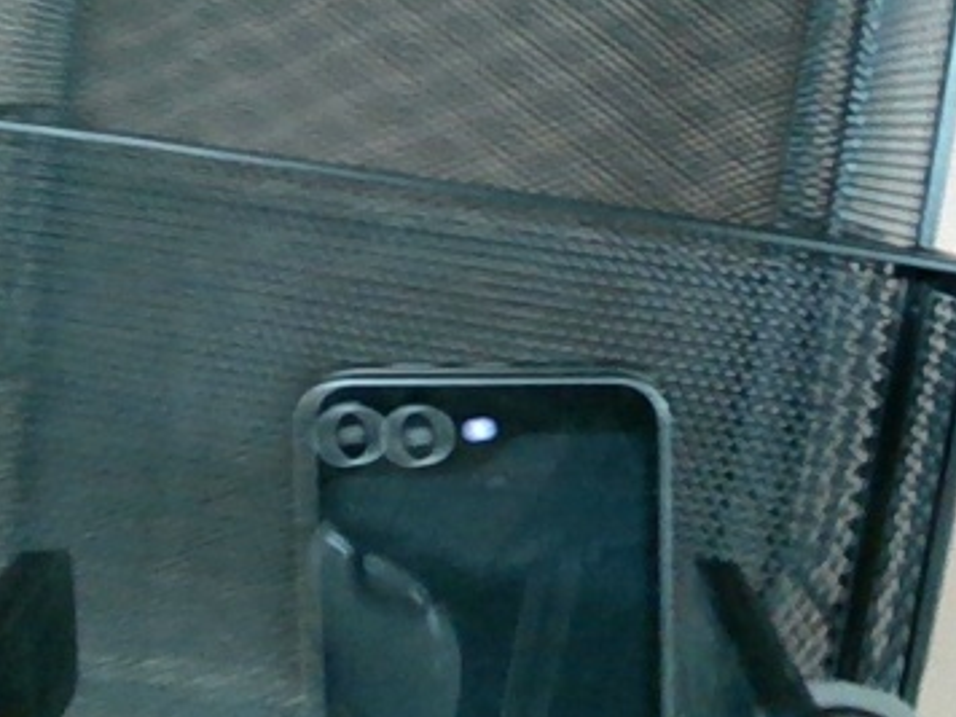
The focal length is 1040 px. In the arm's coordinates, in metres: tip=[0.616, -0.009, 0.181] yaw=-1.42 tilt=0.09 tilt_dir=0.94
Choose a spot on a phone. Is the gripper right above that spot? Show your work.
Phone: at (484, 565)
Spot straight below the gripper: (415, 499)
Gap right in the picture: about 0.014 m
Gap up in the picture: about -0.013 m
Picture right, in the arm's axes = (cos(yaw), sin(yaw)) = (cos(-1.42), sin(-1.42)) = (0.150, -0.989)
Picture up, in the arm's axes = (-sin(yaw), cos(yaw)) = (0.989, 0.150)
Move = gap right * picture right + gap up * picture up = 0.014 * (0.150, -0.989) + (-0.013) * (0.989, 0.150) = (-0.011, -0.016) m
New position = tip + move = (0.616, -0.009) + (-0.011, -0.016) = (0.605, -0.025) m
Length of the move = sqrt((-0.011)^2 + (-0.016)^2) = 0.019 m
Lined up (within 0.02 m)? 0.019 < 0.02, so yes
